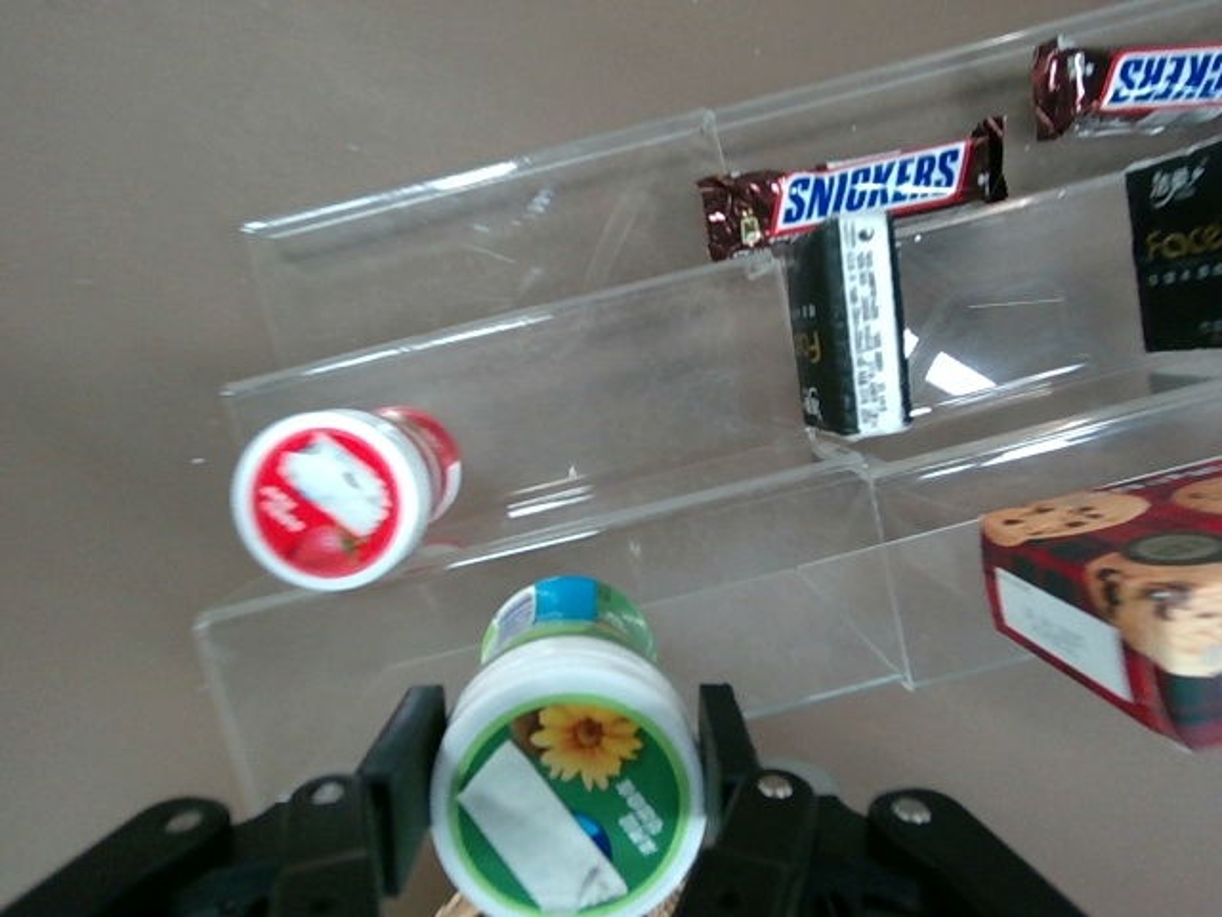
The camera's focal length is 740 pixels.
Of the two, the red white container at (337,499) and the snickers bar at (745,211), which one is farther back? The snickers bar, by depth.
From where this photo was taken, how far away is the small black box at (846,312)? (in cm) Maybe 24.5 cm.
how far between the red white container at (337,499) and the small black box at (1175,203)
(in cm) About 31.1 cm, straight-line.
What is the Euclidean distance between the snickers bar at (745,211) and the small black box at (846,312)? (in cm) Roughly 11.7 cm.
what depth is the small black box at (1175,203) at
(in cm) About 26.8 cm from the camera.
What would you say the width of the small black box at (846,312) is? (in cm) Around 4.0 cm, I'd say.
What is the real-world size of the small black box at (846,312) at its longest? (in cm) I make the small black box at (846,312) about 7.2 cm.
